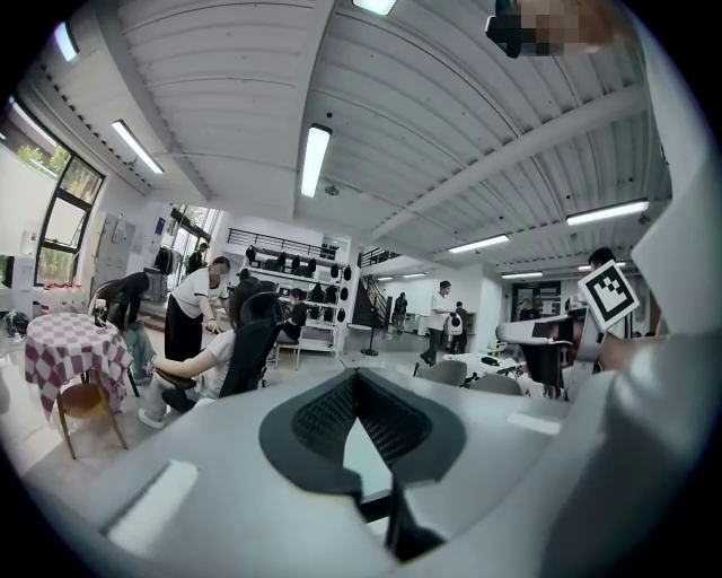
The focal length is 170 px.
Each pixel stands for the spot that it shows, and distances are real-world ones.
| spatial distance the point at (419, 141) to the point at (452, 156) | 44 cm |
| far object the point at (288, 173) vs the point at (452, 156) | the point at (288, 173) |
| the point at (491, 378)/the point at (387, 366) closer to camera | the point at (491, 378) |
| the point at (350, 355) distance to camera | 354 cm |
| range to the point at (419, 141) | 144 cm |
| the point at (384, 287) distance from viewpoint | 650 cm |
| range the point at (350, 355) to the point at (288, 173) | 357 cm |
